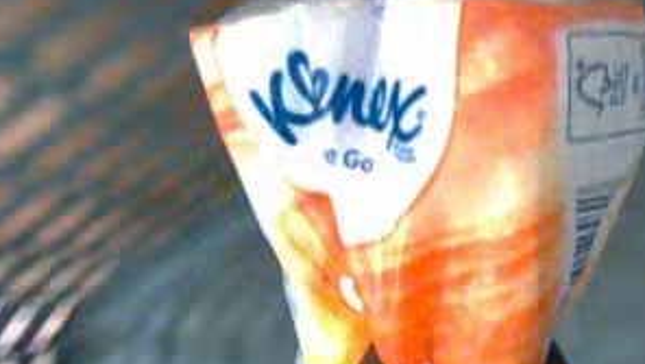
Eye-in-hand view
the orange tissue pack seen at (423, 142) observed depth = 7 cm.
the spot at (432, 35) observed depth = 7 cm.
the spot at (500, 125) observed depth = 7 cm.
the spot at (476, 210) observed depth = 7 cm.
